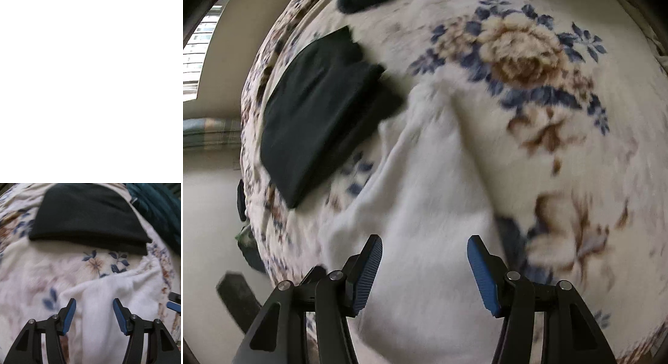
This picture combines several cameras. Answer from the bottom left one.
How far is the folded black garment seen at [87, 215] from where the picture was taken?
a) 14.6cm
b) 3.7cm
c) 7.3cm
a
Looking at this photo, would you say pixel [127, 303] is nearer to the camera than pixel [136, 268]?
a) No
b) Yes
b
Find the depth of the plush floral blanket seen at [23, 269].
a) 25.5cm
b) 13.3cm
b
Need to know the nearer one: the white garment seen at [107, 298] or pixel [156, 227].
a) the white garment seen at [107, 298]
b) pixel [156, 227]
a
